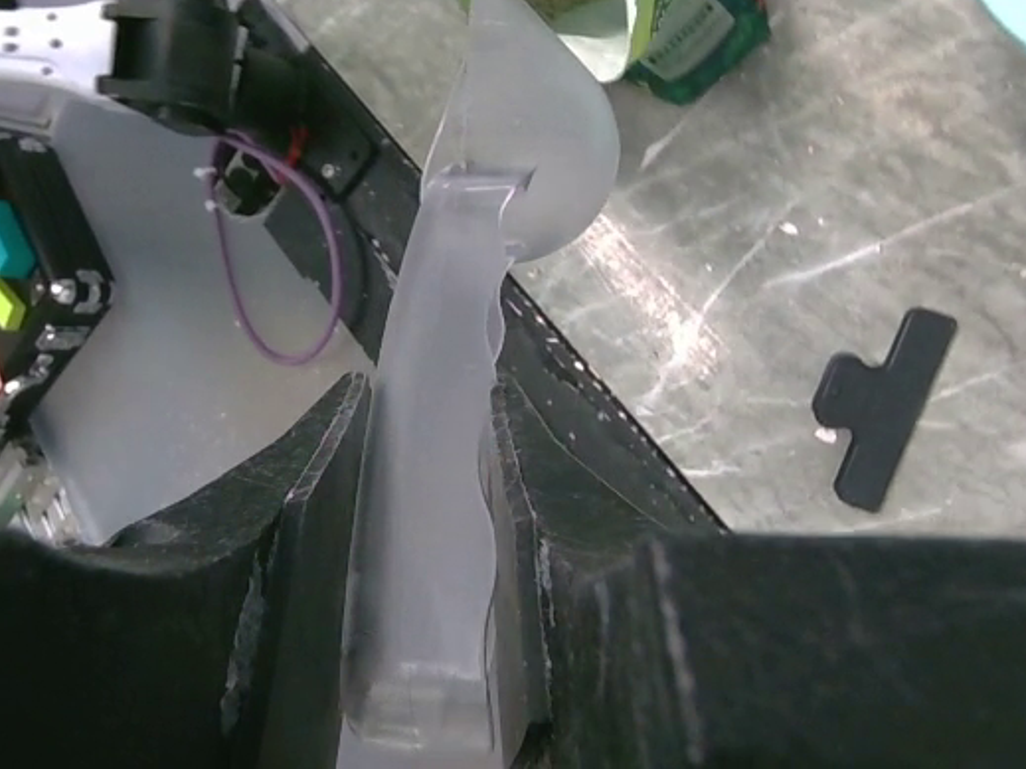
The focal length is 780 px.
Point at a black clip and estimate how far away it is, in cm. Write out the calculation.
Pixel: (870, 402)
Endpoints: (834, 483), (906, 314)
Span in the image = √((906 - 834)² + (483 - 314)²) = 184 px
True span ≈ 9.0 cm
Distance = focal length × true span / span in the image = 780 × 9.0 / 184 = 38.2 cm
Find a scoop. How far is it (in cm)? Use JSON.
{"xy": [524, 157], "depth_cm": 17.9}
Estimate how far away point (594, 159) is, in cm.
18.7
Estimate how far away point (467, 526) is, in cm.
12.2
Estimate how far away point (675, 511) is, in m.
0.429
